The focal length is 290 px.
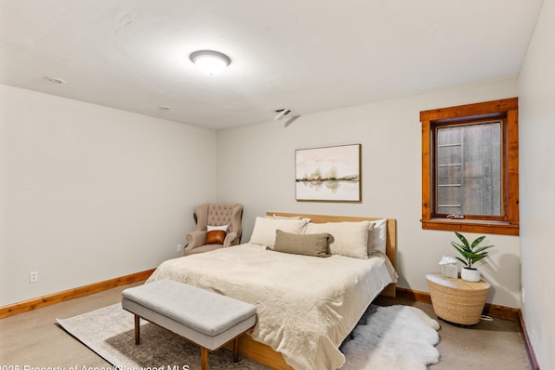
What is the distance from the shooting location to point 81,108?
3.79 meters

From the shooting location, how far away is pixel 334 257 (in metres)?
3.24

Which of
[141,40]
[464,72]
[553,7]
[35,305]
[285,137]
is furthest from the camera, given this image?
[285,137]

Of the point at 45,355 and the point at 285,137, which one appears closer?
the point at 45,355

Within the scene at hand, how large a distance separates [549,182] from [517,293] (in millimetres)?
1871

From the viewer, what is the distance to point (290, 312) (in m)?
2.07

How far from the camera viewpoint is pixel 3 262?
3.15m

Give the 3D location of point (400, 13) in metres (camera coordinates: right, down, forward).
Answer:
(0.81, -1.12, 1.89)

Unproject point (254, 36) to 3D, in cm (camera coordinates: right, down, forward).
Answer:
(-17, -111, 218)

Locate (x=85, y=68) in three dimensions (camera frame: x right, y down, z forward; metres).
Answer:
(-1.79, -1.09, 2.75)

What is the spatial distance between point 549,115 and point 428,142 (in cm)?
173

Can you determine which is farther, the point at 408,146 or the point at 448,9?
the point at 408,146

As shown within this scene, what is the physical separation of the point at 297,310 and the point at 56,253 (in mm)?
3210

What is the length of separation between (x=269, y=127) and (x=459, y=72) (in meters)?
2.79

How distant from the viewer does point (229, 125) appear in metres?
5.22

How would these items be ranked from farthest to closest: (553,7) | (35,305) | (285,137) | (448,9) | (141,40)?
(285,137) → (35,305) → (141,40) → (448,9) → (553,7)

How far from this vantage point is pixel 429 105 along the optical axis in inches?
134

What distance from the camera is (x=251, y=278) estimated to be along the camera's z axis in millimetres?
2472

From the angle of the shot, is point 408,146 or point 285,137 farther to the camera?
point 285,137

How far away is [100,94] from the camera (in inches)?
138

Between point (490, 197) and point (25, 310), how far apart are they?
5.38 m

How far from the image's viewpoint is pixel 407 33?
6.93 feet

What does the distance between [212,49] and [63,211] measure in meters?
2.85
